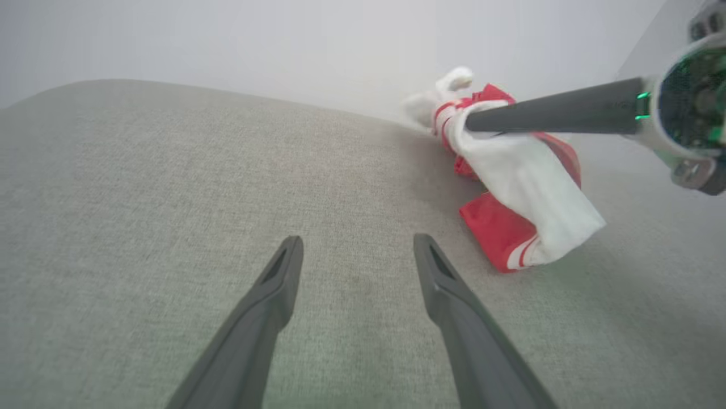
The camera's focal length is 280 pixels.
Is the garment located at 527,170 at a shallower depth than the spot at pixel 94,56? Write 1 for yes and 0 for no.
1
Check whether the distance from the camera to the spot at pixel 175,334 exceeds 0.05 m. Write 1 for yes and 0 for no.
1
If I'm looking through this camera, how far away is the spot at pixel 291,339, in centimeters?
~14.3 cm
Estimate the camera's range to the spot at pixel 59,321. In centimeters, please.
~12.6 cm
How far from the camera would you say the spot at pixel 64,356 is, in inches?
~4.6 in
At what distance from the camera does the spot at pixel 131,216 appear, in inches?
~6.9 in
